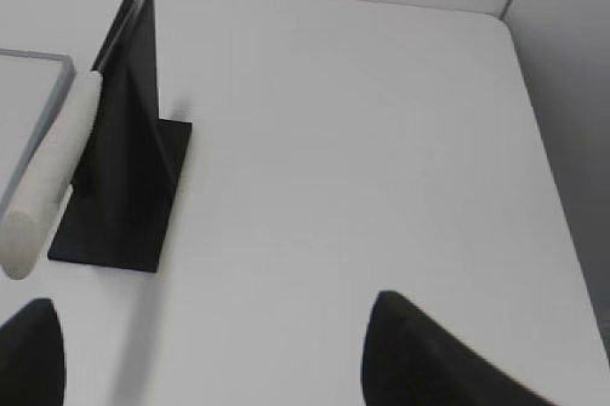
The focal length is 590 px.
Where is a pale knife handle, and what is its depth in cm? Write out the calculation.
Position in the image: (29, 217)
Edge pixels: (29, 163), (69, 181)
Size in pixels = √((69 - 29)² + (181 - 163)²) = 44 px
True size ≈ 1.9 cm
Distance from the camera = focal length · true size / size in pixels = 590 · 1.9 / 44 = 25.5 cm
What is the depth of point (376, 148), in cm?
50.6
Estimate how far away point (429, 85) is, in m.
0.564
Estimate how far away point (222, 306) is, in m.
0.402
